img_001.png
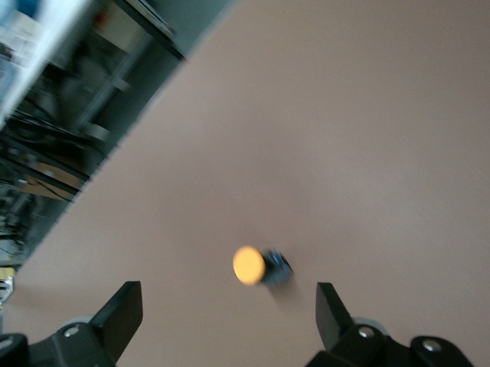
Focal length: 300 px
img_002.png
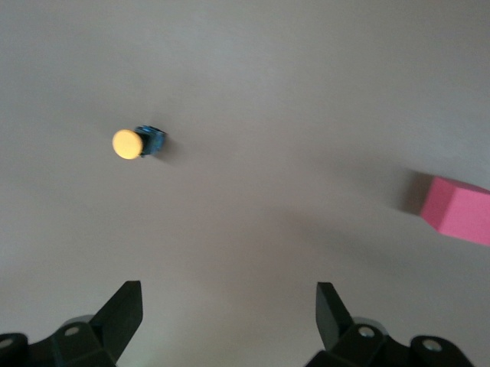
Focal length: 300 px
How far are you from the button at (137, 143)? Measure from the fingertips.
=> roughly 27.6 centimeters
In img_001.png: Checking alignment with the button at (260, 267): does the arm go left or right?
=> I'm going with right.
